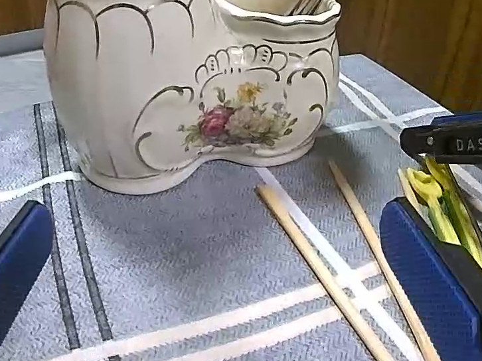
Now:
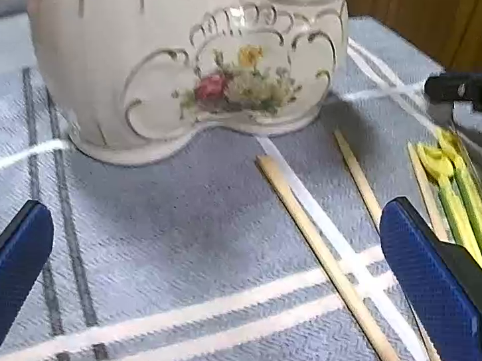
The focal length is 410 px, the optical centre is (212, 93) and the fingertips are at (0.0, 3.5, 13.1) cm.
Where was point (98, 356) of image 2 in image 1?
out of view
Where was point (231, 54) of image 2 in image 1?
[232, 90]
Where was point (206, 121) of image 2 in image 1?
[208, 154]
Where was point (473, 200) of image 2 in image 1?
[460, 218]
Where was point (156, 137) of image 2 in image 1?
[163, 168]
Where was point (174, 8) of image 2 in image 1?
[181, 48]
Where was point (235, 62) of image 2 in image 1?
[235, 97]
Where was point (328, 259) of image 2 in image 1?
[325, 276]
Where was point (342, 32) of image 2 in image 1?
[334, 68]
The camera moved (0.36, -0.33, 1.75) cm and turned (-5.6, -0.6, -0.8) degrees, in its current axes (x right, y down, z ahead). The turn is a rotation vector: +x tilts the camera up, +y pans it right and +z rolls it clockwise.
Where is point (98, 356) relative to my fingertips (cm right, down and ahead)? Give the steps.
Same point in image 1: out of view, so can't triangulate
Estimated depth ≈ 12.6 cm
Right of the camera ≈ -4.3 cm
Down from the camera ≈ 9.8 cm
Offset = (right, down, depth) - fingertips = (-4.3, 9.8, 12.6) - (0.0, 3.5, 13.1) = (-4.3, 6.3, -0.5) cm
Would the fingertips close on that exact spot? no
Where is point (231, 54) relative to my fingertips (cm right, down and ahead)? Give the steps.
Same point in image 1: (232, 90)
Lens distortion: small
Without the rotation = (232, 90) rotated by (5.6, 0.6, 0.8) degrees = (237, 50)
Shift in x = 237 - 231 = 6 px, too small to triangulate
Estimated depth ≈ 19.2 cm
Right of the camera = (x - centre x) × depth / focal length = (231 - 212) × 19.2 / 410 = 0.9 cm
Down from the camera = (y - centre y) × depth / focal length = (54 - 93) × 19.2 / 410 = -1.8 cm
Offset = (right, down, depth) - fingertips = (0.9, -1.8, 19.2) - (0.0, 3.5, 13.1) = (0.9, -5.3, 6.1) cm
Would the fingertips close on that exact spot? no
